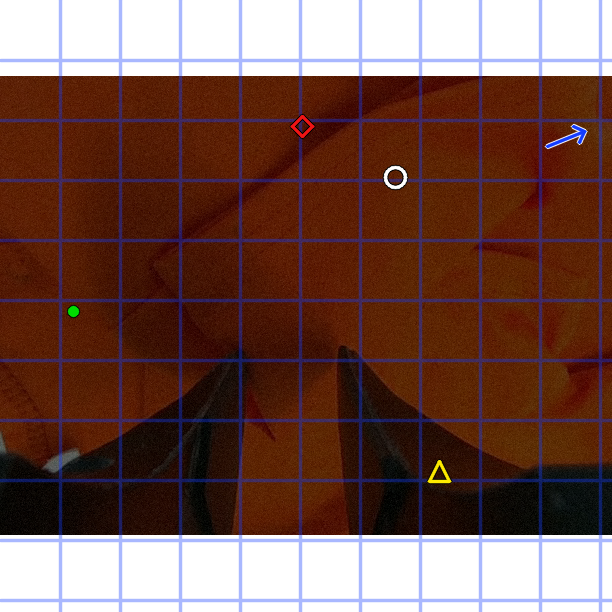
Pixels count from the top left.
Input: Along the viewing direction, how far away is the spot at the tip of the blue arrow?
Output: 148 mm
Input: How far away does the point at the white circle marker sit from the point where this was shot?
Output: 149 mm
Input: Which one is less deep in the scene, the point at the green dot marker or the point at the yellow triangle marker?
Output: the point at the yellow triangle marker
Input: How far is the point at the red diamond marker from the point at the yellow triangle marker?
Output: 107 mm
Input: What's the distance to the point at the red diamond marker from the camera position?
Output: 147 mm
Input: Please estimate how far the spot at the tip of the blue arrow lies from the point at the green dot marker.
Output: 156 mm
